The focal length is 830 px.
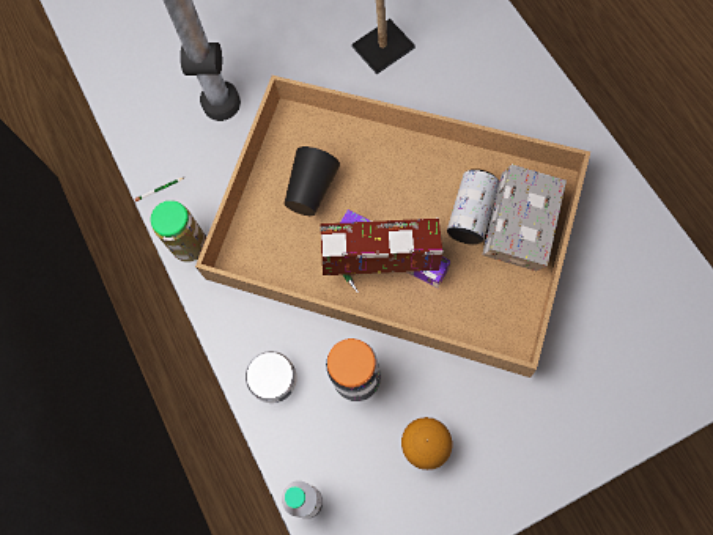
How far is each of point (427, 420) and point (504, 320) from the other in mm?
234

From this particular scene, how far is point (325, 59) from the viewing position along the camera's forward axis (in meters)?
1.643

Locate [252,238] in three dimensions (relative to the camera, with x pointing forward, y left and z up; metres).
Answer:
(1.532, 0.193, 0.054)

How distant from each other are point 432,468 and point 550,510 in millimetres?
200

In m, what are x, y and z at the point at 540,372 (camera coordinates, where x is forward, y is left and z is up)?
(1.426, -0.309, -0.175)

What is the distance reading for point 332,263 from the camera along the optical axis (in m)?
1.401

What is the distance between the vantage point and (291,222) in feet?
5.041

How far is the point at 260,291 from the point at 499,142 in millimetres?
511

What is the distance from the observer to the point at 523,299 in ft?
4.800

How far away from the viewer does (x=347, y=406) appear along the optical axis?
56.28 inches

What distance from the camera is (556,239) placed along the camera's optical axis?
1.492 m

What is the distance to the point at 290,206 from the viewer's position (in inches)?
59.22

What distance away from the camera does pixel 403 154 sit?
1563mm

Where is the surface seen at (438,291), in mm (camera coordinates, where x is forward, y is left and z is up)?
(1477, -144, -42)

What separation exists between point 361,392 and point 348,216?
324 millimetres

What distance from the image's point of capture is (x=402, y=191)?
154.1 centimetres
